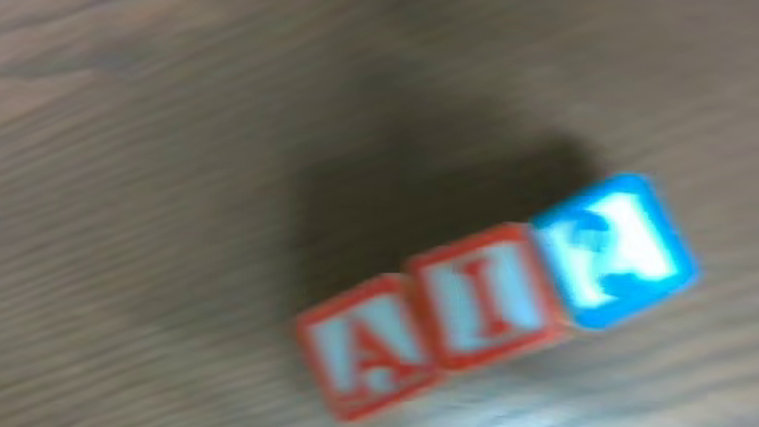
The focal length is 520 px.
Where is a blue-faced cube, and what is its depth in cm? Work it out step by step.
Pixel: (621, 264)
Endpoints: (585, 193), (644, 309)
Size in the image = sqrt((644 - 585)**2 + (309 - 193)**2) = 130 px
Real size ~ 3.1 cm
Distance = focal length * real size / size in the image = 520 * 3.1 / 130 = 12.4 cm
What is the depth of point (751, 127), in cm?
15.1
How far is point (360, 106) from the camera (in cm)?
16.0
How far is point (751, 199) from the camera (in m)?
0.15
